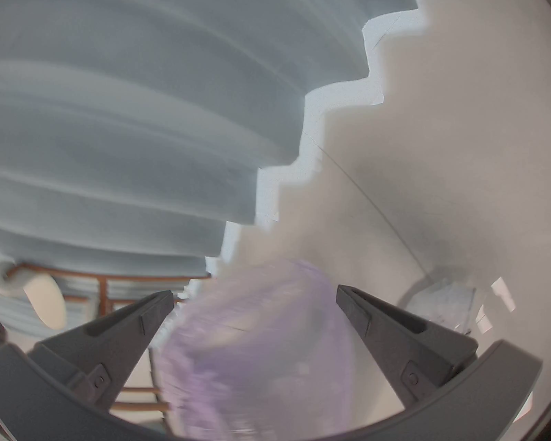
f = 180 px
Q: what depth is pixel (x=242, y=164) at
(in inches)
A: About 15.3 inches.
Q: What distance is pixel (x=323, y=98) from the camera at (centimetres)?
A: About 32.8 centimetres.
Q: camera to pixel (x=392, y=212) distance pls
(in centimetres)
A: About 23.0 centimetres.
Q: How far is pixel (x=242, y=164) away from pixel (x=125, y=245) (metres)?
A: About 0.361 metres.
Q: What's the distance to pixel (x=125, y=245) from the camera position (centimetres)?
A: About 35.6 centimetres.
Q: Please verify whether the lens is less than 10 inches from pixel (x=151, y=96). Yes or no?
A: Yes.
